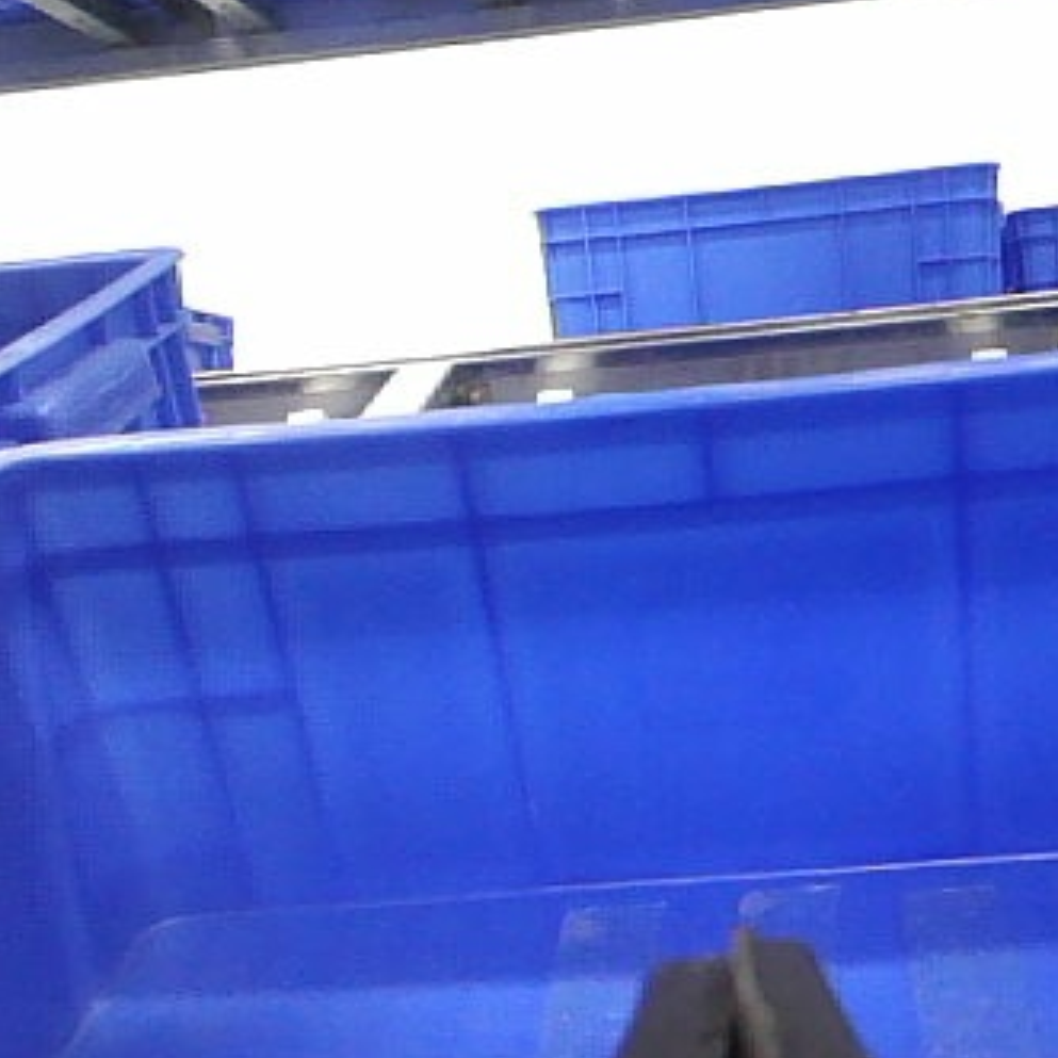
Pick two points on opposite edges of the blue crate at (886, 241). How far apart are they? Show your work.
Physical span ≈ 42.9 cm
Opposite edges: (547, 275), (999, 228)
Span in the image = √((999 - 547)² + (275 - 228)²) = 454 px
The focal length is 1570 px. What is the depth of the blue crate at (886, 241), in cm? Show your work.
Depth = focal length × physical span / span in the image = 1570 × 42.9 / 454 = 148.4 cm
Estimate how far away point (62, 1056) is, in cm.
45.3
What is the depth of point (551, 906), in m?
0.499
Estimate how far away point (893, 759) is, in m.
0.477
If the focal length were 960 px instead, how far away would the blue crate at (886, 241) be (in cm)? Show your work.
Depth = focal length × physical span / span in the image = 960 × 42.9 / 454 = 90.7 cm
